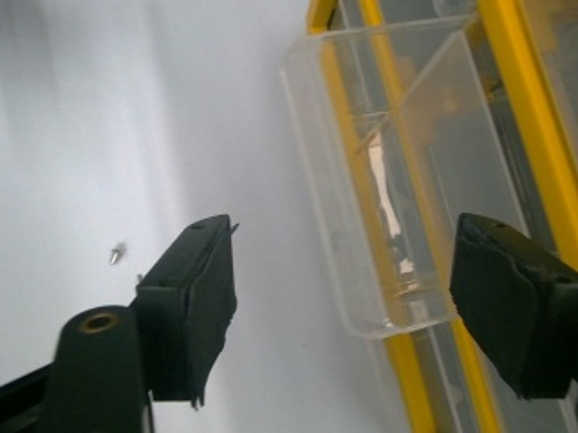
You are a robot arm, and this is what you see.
In this image, the depth of the spot at x=459, y=367 is roughly 22.9 centimeters.
The estimated depth of the spot at x=181, y=74 from the camera is 35.1 centimeters.
In terms of distance to the camera, between the spot at x=362, y=255 and the spot at x=130, y=107 the larger belongs to the spot at x=130, y=107.
Seen from the camera, the spot at x=479, y=401 lies at a depth of 21.5 centimeters.
The distance between the lens and the spot at x=421, y=89 is 20.8 centimeters.
